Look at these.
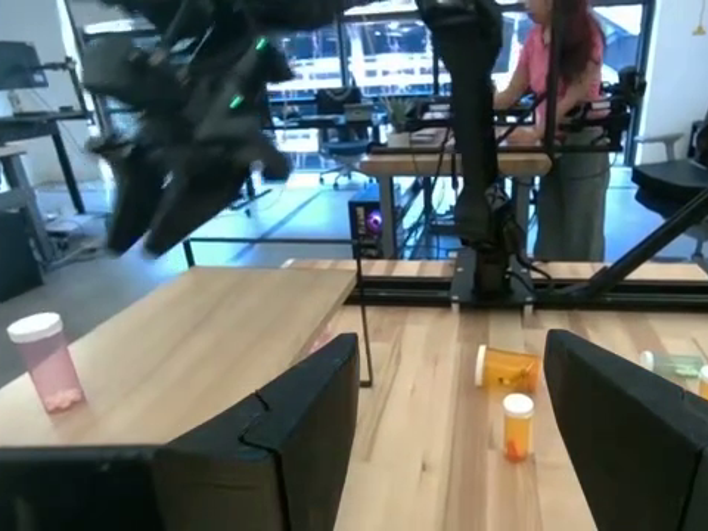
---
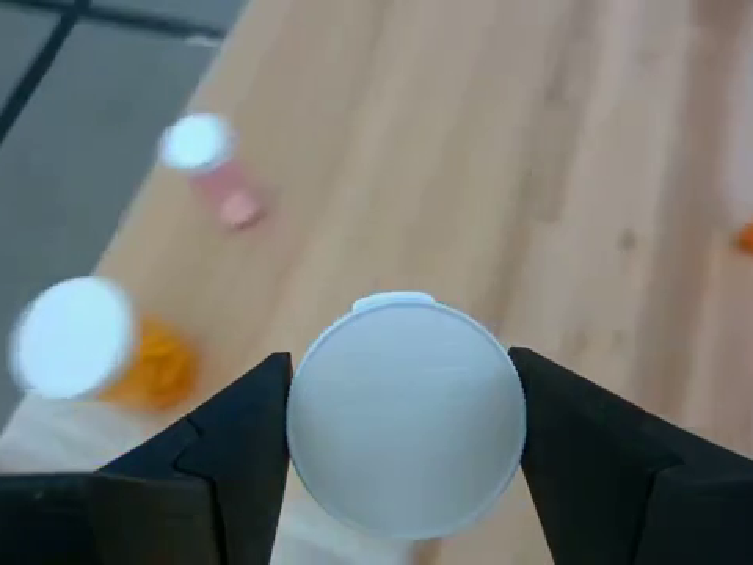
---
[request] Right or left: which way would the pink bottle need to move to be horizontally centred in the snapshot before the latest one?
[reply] Right.
